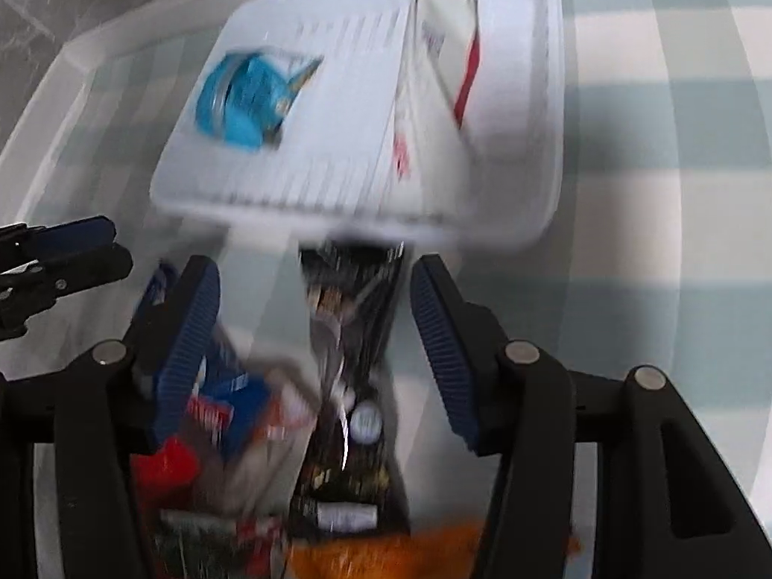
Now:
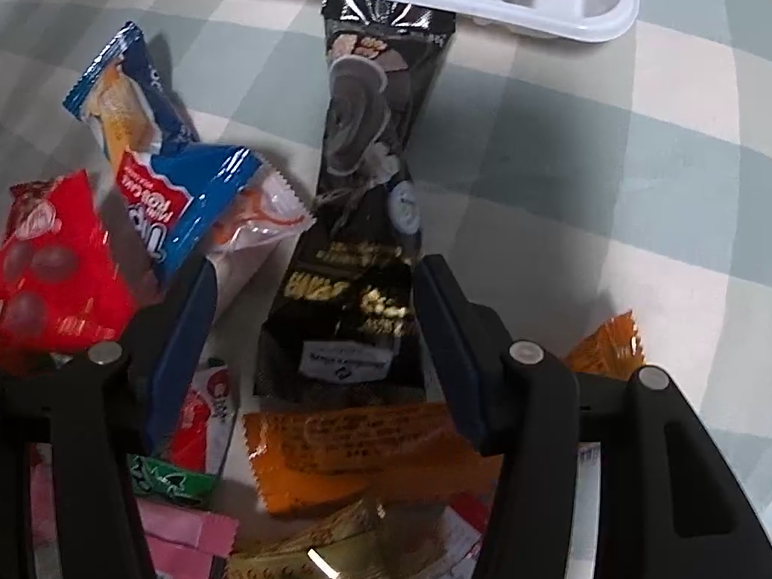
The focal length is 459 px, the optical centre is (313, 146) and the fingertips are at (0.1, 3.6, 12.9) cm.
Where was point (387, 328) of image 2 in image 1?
[369, 495]
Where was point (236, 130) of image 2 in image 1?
[260, 345]
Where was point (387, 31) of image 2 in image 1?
[344, 277]
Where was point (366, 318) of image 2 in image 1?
[350, 491]
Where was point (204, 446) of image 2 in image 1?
[269, 565]
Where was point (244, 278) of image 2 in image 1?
[277, 459]
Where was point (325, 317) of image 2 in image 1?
[328, 490]
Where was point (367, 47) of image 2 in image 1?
[329, 298]
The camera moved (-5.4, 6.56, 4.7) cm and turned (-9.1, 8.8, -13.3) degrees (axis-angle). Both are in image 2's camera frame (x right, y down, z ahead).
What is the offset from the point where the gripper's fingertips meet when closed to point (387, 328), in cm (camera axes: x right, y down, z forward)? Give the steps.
In image 1: (369, 495)
Lens distortion: too large to triangulate
Depth ≈ 12.2 cm
Right of the camera ≈ 2.1 cm
Down from the camera ≈ 5.2 cm
Offset = (right, down, depth) − fingertips = (2.1, 5.2, 12.2) − (0.1, 3.6, 12.9) = (2.0, 1.6, -0.7) cm
If I closed now, would that point be between the fingertips? maybe
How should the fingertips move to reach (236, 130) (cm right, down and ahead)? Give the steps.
In image 1: (260, 345)
Lens distortion: too large to triangulate
Depth ≈ 19.6 cm
Right of the camera = (x − centre x) × depth / focal length = (236 − 313) × 19.6 / 459 = -3.3 cm
Down from the camera = (y − centre y) × depth / focal length = (130 − 146) × 19.6 / 459 = -0.7 cm
Offset = (right, down, depth) − fingertips = (-3.3, -0.7, 19.6) − (0.1, 3.6, 12.9) = (-3.4, -4.3, 6.7) cm
If I closed now, would that point be between the fingertips? no
